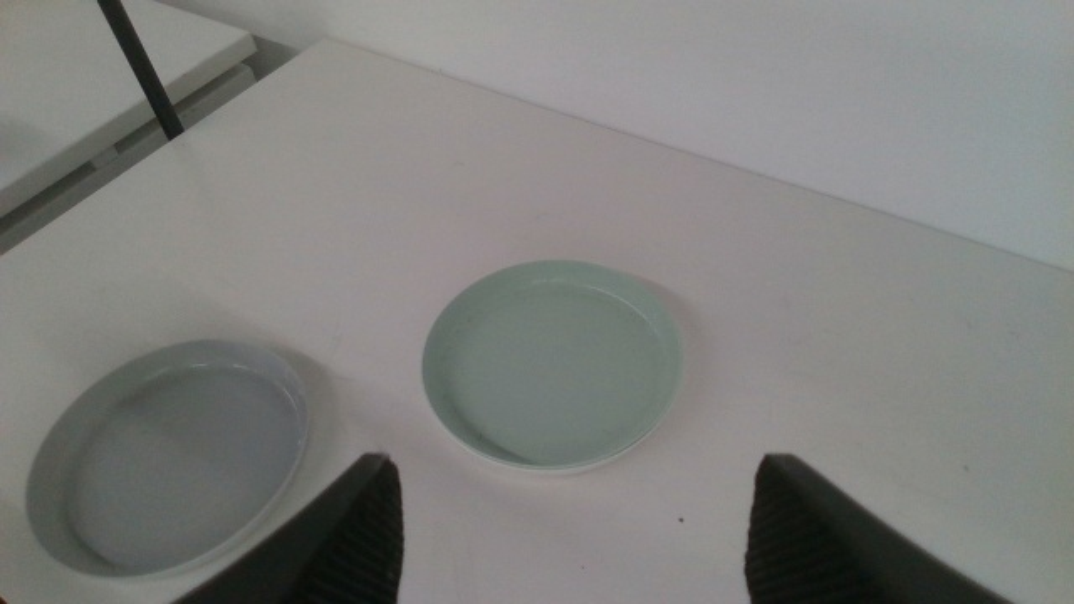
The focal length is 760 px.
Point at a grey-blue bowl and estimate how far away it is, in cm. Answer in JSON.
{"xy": [168, 453], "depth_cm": 52.9}
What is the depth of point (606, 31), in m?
0.678
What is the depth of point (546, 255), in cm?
63.0
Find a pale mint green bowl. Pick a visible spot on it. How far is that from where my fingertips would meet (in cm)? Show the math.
Where the fingertips would meet: at (572, 510), depth ≈ 11.9 cm
Pale mint green bowl: at (551, 363), depth ≈ 55.0 cm
Ahead = object depth - fingertip depth = 55.0 - 11.9 = 43.1 cm
Right of the fingertips ≈ 1.1 cm
Down from the fingertips ≈ 1.0 cm
Straight-line distance = √(ahead² + right² + down²) = √(43.1² + 1.1² + 1.0²) = 43.1 cm
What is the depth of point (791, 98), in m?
0.621
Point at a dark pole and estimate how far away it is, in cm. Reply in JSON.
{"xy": [145, 67], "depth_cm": 74.9}
